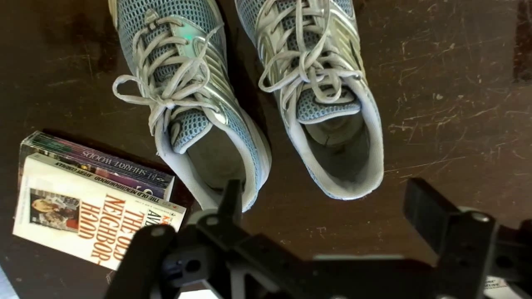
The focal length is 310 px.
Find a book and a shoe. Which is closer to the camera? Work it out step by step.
Book: pixel (148, 180), depth ~ 35.5 cm
Shoe: pixel (301, 32), depth ~ 22.6 cm
Compare the depths: 22.6 < 35.5
Closer to the camera: shoe
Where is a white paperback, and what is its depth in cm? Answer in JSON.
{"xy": [82, 214], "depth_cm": 34.7}
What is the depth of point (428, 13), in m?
0.302
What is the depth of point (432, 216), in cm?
13.4
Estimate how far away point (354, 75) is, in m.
0.219
